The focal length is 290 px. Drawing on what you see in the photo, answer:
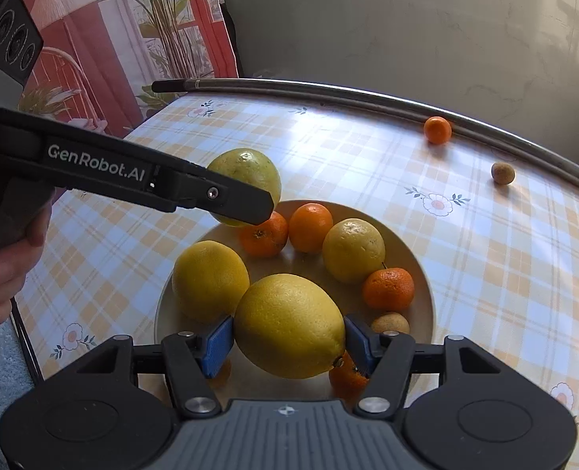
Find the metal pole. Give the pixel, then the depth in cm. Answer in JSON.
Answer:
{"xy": [328, 89], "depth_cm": 39.0}

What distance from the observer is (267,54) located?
1.335 metres

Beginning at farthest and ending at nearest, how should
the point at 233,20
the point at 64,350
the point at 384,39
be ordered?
the point at 233,20 > the point at 384,39 > the point at 64,350

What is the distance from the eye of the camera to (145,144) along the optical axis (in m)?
0.402

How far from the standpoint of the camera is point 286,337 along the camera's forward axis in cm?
10.7

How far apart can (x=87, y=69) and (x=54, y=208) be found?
462mm

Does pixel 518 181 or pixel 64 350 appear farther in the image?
pixel 518 181

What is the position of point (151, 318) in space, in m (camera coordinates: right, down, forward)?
(-0.113, 0.067, 0.217)

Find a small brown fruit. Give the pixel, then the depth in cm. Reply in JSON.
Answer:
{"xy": [503, 173], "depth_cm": 24.7}

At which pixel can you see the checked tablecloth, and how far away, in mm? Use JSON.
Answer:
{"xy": [487, 262], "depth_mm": 206}

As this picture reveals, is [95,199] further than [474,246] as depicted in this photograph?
Yes

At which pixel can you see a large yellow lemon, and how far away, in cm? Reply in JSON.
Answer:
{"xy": [290, 326], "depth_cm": 10.8}

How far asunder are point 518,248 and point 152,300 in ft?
1.074

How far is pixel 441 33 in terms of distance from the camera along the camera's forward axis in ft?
2.799

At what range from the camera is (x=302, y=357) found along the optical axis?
0.107m

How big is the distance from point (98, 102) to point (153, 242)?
2.063 ft

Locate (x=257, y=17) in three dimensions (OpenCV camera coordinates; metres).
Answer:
(-0.157, -1.090, 1.183)

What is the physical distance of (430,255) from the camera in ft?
0.723

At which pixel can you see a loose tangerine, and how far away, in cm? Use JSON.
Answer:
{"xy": [437, 130], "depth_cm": 29.6}

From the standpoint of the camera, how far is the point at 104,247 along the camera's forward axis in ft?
0.909

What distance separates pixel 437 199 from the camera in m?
0.258

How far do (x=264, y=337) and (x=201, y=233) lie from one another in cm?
18.2
